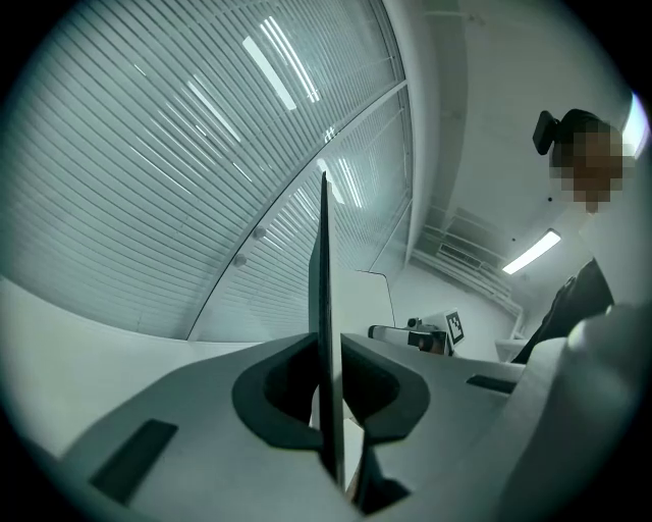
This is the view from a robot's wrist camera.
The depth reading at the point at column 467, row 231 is 112.0 inches.
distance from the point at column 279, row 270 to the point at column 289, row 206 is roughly 10.6 inches
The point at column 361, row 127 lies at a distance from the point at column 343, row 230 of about 22.4 inches.
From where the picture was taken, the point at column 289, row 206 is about 20.9 inches away.
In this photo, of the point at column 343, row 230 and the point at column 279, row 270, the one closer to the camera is the point at column 279, row 270.
